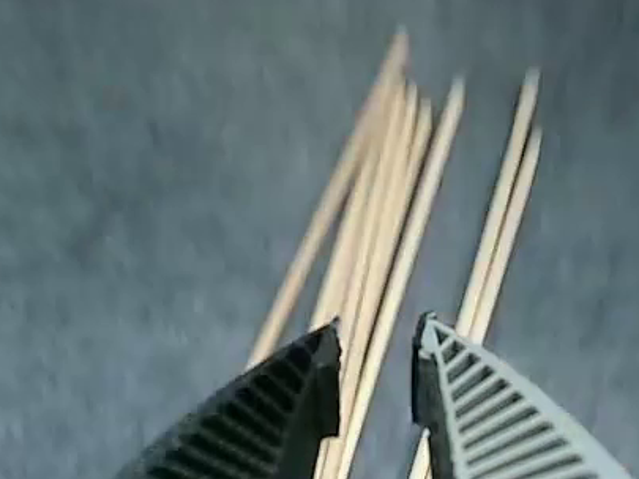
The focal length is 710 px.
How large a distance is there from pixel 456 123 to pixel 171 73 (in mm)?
134

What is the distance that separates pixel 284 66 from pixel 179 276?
10.2cm

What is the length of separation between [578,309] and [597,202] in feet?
0.138

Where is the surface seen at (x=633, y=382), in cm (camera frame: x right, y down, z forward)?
(11.1, 5.0, 24.4)

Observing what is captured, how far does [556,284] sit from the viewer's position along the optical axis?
26.0cm

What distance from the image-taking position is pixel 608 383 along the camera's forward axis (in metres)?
0.246

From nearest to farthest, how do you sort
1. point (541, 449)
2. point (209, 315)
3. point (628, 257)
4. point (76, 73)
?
point (541, 449)
point (628, 257)
point (209, 315)
point (76, 73)

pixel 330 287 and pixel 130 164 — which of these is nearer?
pixel 330 287

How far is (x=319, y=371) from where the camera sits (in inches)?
4.61

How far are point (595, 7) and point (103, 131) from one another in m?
0.221

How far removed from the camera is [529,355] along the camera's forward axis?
25.6 centimetres

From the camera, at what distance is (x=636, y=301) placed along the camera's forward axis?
25.0 cm

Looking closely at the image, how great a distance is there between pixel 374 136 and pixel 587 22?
99 mm

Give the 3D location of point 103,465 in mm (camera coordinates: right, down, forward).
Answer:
(-85, 90, 293)

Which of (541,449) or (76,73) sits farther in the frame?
(76,73)

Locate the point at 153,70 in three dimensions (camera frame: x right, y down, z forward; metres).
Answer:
(-0.075, -0.078, 0.335)

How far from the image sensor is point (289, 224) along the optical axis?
29.6 centimetres

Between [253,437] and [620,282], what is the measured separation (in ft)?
0.637

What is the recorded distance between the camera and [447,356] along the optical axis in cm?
11.3

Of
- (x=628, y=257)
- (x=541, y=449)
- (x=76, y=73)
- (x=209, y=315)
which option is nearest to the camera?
(x=541, y=449)

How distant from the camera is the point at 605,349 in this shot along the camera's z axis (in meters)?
0.249

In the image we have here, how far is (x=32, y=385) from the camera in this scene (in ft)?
1.016

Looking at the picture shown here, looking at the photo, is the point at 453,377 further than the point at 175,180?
No
